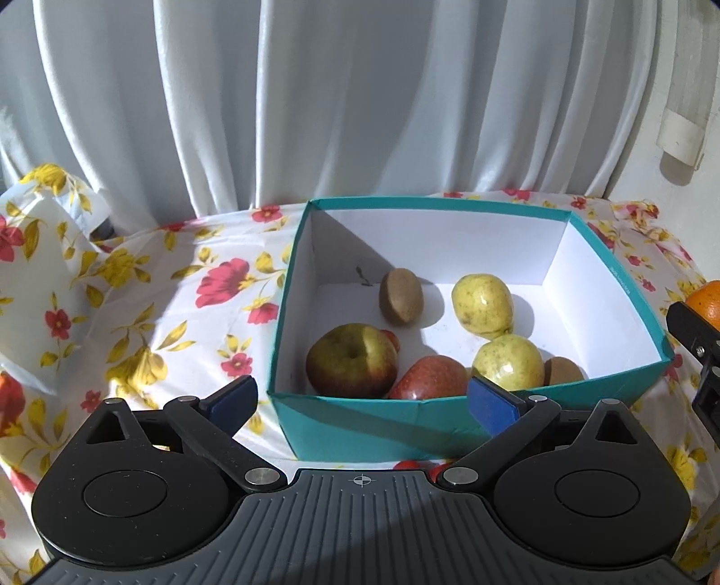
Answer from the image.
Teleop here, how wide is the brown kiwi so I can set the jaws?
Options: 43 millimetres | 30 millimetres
43 millimetres
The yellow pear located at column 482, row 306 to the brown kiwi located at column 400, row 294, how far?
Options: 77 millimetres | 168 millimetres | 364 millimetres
77 millimetres
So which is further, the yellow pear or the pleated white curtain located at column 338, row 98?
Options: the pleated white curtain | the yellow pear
the pleated white curtain
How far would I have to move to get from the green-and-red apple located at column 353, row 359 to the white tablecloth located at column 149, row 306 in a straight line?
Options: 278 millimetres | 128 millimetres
278 millimetres
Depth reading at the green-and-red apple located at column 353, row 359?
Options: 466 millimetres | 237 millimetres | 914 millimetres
237 millimetres
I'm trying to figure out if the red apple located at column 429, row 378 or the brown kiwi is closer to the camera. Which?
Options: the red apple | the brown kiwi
the red apple
